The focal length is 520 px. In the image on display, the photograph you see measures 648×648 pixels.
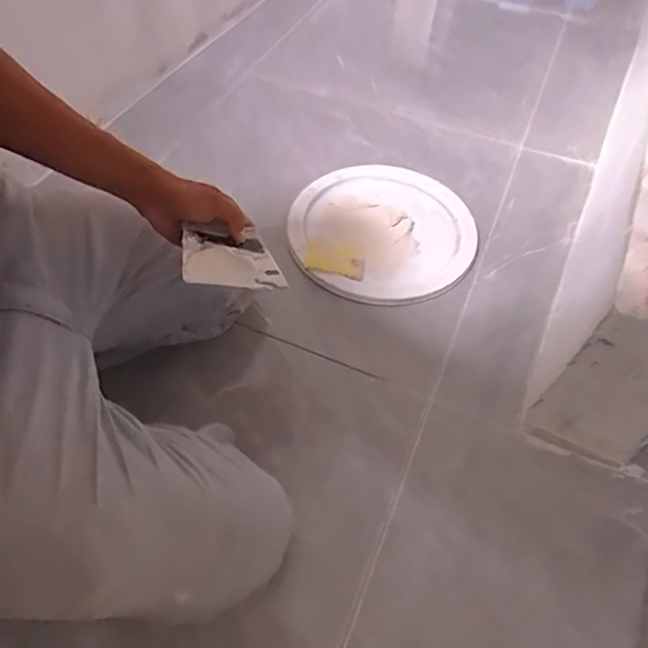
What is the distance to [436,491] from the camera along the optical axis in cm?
62.8

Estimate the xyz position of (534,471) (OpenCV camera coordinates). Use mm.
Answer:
(259, 182, 647)

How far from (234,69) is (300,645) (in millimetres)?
1101

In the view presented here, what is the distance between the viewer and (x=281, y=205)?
0.976 metres

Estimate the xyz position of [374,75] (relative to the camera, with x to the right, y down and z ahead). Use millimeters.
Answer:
(113, -559, 1173)

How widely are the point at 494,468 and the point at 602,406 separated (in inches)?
5.68

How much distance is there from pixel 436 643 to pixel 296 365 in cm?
36.0

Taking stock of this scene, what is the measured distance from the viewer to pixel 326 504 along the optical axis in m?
0.604

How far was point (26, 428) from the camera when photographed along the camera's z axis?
38.9cm

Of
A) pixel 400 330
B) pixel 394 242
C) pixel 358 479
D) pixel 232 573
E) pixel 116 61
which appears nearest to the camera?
pixel 232 573

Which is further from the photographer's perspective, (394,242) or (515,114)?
(515,114)

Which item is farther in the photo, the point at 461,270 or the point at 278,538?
the point at 461,270

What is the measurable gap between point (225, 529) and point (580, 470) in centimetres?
44.6

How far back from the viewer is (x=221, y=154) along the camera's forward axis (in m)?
1.030

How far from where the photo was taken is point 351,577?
56.0 centimetres

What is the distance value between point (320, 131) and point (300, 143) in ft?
0.173

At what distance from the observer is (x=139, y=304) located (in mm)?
623

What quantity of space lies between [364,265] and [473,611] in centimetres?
48.5

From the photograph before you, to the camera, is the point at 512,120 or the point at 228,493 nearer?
the point at 228,493

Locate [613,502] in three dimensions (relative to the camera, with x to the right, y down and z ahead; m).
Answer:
(0.341, 0.210, 0.619)

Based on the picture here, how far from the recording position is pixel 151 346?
0.662m

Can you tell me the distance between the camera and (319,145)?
1.011m

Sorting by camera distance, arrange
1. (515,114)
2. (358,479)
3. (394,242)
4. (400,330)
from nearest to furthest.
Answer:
(358,479)
(400,330)
(394,242)
(515,114)
